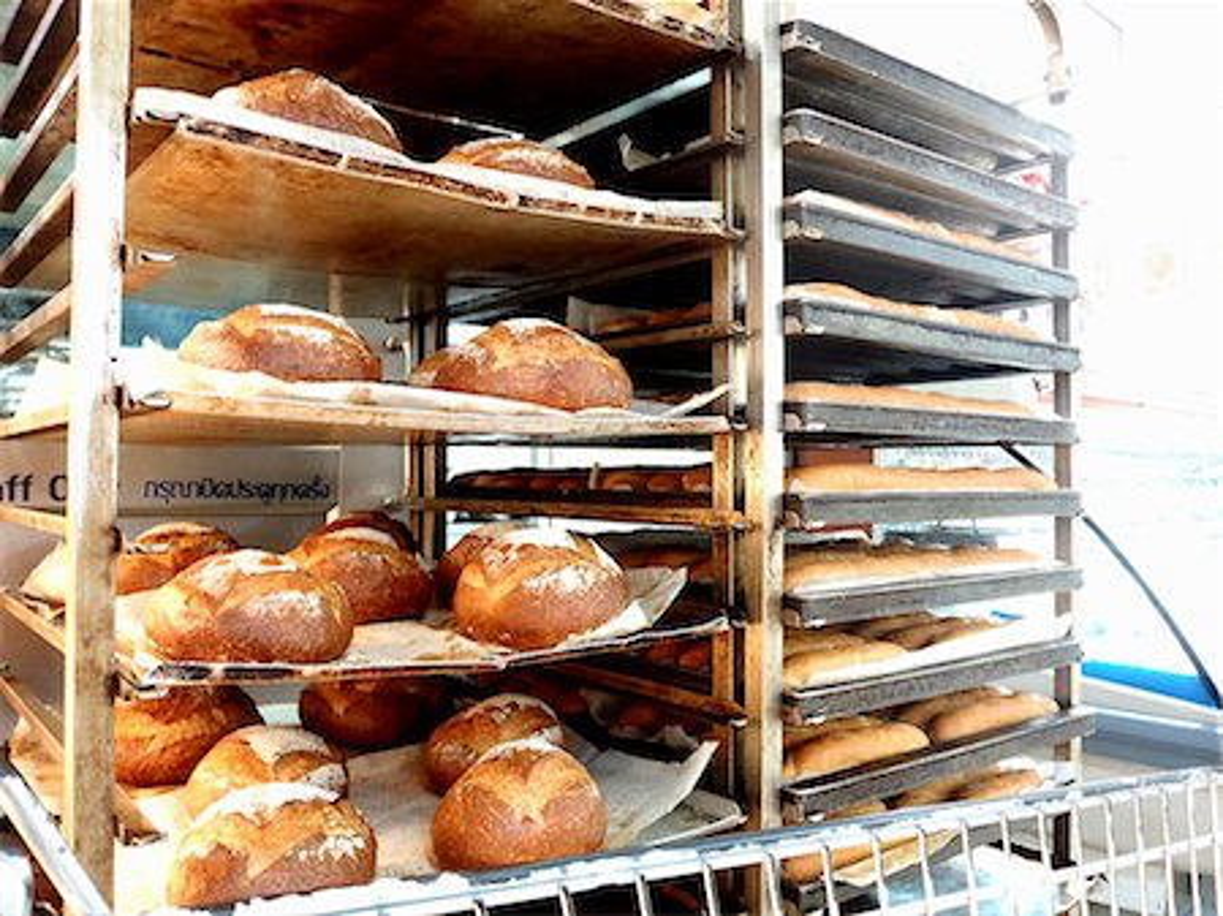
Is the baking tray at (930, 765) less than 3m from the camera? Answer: yes
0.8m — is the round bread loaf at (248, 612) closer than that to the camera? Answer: no
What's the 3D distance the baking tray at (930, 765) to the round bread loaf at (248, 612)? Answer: 0.70m
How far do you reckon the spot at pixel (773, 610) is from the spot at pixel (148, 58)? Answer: 0.79m
